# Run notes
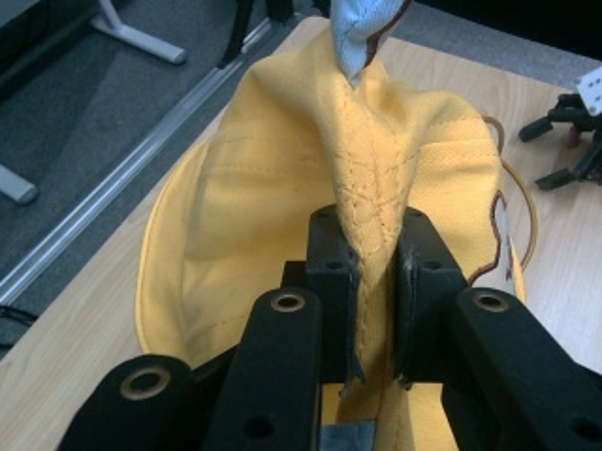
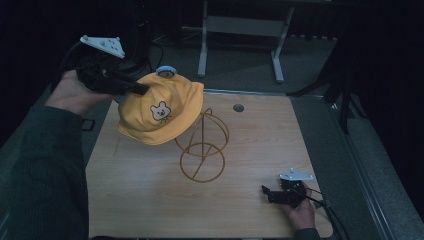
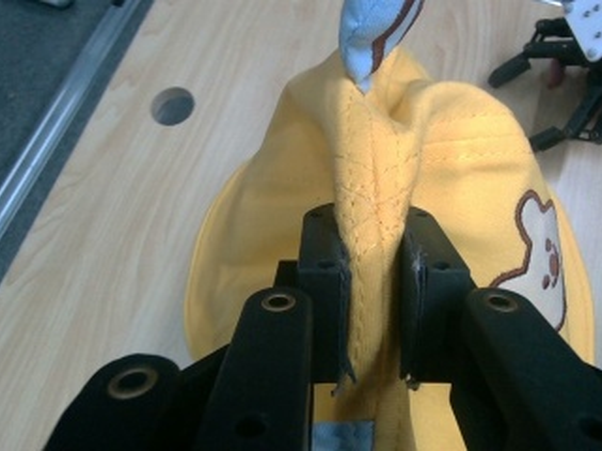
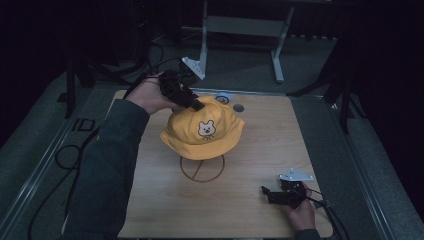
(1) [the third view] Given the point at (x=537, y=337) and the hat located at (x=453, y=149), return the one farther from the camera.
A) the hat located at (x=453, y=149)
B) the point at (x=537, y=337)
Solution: A
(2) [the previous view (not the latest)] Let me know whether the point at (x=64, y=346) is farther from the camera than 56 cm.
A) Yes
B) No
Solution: B
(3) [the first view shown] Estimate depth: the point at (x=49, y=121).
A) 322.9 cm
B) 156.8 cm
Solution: B
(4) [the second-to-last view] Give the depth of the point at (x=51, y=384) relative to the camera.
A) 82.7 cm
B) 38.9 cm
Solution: B
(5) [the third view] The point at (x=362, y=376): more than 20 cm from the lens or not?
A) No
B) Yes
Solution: A
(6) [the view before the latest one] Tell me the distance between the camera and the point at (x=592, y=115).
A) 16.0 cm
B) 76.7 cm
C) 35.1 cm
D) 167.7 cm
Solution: C
